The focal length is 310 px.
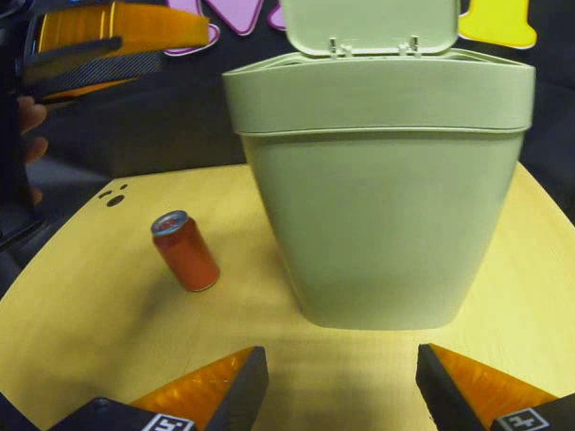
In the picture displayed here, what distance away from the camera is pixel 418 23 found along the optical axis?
235 mm

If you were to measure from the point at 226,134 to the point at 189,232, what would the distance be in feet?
1.151

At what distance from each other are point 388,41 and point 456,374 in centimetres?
33.3

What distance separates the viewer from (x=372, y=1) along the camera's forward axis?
0.763 feet

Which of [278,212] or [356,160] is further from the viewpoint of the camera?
[278,212]

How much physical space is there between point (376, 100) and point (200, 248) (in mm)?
311

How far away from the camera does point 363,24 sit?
253 millimetres

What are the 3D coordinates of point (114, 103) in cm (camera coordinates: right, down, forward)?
(-41.2, -29.1, 57.4)

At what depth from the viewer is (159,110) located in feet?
1.934

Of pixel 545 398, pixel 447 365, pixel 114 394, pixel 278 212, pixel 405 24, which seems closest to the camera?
pixel 545 398

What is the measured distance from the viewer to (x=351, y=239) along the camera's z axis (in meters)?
0.210

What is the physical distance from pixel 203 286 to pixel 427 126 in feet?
1.178

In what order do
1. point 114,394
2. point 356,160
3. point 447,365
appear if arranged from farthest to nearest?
1. point 114,394
2. point 356,160
3. point 447,365

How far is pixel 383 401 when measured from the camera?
22.0cm

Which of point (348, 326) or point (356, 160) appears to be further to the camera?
point (348, 326)

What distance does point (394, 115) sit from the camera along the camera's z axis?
140 millimetres

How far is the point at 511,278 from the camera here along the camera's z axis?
0.285 meters

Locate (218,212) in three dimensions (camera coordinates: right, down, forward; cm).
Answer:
(-13.1, -0.8, 56.7)

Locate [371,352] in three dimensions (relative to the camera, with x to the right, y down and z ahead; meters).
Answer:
(0.080, 0.158, 0.270)

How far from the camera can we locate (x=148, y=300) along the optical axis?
1.323 feet

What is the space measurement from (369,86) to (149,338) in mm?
399

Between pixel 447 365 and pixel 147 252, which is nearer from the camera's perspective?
pixel 447 365

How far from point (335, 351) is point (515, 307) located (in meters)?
0.210
